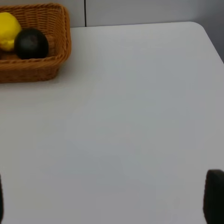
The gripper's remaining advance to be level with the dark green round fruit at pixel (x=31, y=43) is 17 inches.
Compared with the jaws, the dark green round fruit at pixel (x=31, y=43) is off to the left.
